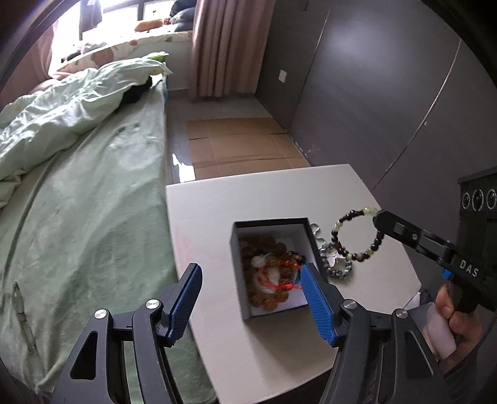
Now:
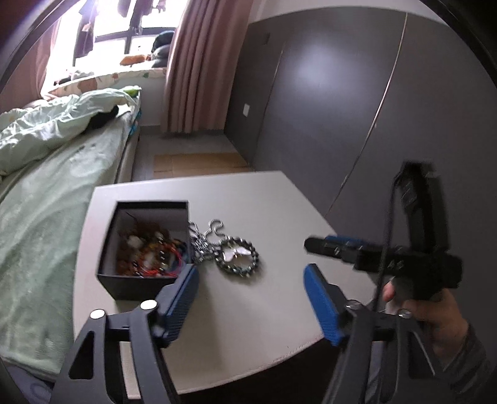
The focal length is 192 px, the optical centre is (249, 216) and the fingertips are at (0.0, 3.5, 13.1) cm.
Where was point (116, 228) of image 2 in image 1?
[238, 250]
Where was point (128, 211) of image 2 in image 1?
[246, 229]
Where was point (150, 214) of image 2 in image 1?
[265, 229]
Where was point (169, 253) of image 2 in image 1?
[292, 268]
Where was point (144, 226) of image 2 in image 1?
[259, 241]
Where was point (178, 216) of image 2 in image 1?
[293, 229]
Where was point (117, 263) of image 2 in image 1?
[247, 290]
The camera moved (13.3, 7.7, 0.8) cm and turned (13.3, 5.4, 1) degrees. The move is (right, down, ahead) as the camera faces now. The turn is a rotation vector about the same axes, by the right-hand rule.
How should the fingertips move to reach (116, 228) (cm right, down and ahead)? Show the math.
Match in image 1: (238, 250)
Lens distortion: too large to triangulate
Estimated depth: about 20.1 cm
Right of the camera: about -17.1 cm
Down from the camera: about 1.5 cm
From the fingertips = (right, down, depth) - fingertips = (-17.1, 1.5, 20.1) - (0.0, 3.5, 13.1) = (-17.1, -2.0, 7.0) cm
Between the fingers? no
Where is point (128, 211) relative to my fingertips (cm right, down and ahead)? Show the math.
Match in image 1: (246, 229)
Lens distortion: too large to triangulate
Estimated depth: about 21.9 cm
Right of the camera: about -16.2 cm
Down from the camera: about -0.6 cm
From the fingertips = (right, down, depth) - fingertips = (-16.2, -0.6, 21.9) - (0.0, 3.5, 13.1) = (-16.2, -4.1, 8.8) cm
Between the fingers? no
